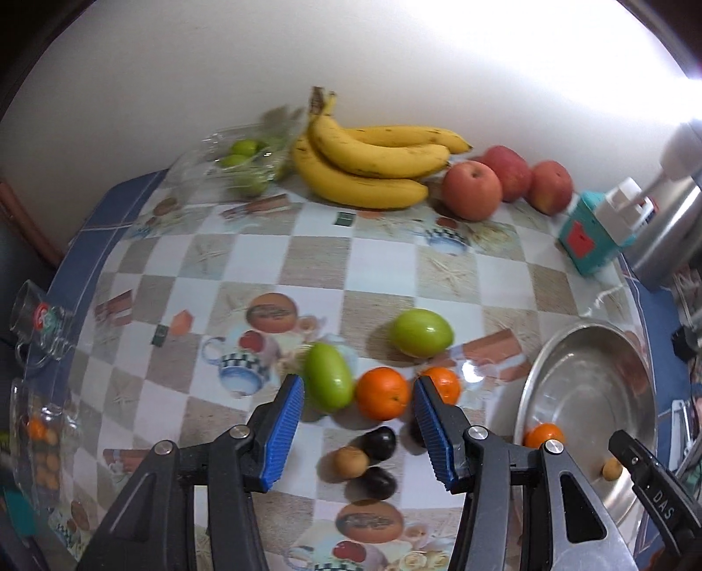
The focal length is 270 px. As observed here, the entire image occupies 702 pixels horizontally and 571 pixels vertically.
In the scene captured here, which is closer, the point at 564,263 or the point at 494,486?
the point at 494,486

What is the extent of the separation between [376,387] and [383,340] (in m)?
0.06

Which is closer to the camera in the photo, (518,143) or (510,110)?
(510,110)

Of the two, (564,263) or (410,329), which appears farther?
(564,263)

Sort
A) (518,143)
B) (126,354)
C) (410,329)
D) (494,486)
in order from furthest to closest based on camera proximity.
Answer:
(518,143) > (126,354) > (410,329) > (494,486)

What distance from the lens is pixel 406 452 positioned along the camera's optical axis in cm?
18.8

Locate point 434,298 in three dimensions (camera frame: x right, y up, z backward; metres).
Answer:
(0.073, 0.010, -0.245)

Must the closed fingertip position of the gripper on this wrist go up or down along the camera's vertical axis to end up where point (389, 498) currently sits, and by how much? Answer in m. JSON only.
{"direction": "down", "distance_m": 0.112}

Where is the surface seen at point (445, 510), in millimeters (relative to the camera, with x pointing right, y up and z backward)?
(72, -160, -162)

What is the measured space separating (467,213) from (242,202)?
28.3 cm

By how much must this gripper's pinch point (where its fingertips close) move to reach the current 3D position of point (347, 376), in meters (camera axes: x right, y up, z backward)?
(-0.006, -0.013, -0.059)

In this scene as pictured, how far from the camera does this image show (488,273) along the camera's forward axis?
256 mm

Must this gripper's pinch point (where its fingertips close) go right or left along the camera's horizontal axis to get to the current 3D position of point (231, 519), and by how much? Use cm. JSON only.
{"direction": "left", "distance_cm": 2.7}

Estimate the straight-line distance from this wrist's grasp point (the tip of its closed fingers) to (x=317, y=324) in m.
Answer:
0.12

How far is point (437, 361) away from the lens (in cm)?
22.0

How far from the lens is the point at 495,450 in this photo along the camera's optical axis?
64mm

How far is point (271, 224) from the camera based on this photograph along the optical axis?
29.1 centimetres

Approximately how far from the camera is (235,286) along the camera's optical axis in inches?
10.13

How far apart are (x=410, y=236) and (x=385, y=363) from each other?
0.14m

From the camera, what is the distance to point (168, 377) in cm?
21.5

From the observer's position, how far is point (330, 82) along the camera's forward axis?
0.28 metres

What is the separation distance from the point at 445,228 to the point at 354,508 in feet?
0.95

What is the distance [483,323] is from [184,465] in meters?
0.25

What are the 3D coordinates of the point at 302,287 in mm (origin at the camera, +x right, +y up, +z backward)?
(-51, 20, -253)

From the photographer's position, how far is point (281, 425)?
8.3cm

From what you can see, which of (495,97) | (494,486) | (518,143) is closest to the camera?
(494,486)

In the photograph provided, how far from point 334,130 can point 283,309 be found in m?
0.21
